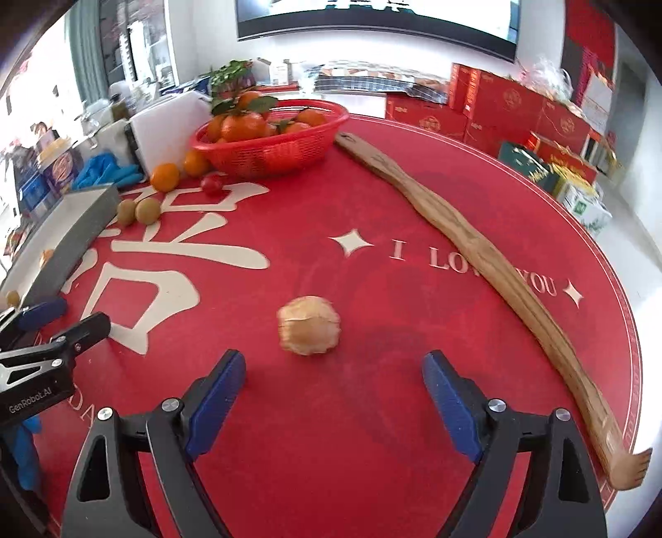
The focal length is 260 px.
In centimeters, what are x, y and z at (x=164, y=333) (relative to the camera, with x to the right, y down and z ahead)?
(-10.1, 3.1, 12.7)

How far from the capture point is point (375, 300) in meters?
0.141

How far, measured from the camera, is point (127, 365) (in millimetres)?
112

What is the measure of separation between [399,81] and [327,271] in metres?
1.452

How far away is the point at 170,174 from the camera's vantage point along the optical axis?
212mm

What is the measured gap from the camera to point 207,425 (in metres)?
0.068

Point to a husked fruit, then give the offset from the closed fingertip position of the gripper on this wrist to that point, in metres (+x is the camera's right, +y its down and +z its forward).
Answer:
(308, 331), offset (-0.012, -0.015, -0.020)

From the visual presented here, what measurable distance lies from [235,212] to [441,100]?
148.4cm

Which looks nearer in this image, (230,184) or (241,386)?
(241,386)

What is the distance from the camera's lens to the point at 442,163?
0.252 meters

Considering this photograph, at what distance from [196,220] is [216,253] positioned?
0.177 ft

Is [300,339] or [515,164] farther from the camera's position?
[515,164]

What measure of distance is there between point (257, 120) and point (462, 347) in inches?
9.50

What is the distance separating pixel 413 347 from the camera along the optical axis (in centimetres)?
12.3

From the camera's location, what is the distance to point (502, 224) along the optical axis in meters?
0.187

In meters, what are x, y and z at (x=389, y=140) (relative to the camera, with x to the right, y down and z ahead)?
(0.073, -0.185, 0.289)

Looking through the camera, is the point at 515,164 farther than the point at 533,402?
Yes

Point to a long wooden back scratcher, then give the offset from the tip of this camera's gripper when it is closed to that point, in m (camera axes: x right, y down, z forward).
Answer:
[488, 265], offset (0.101, -0.048, 0.017)

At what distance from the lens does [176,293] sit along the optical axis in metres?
0.145
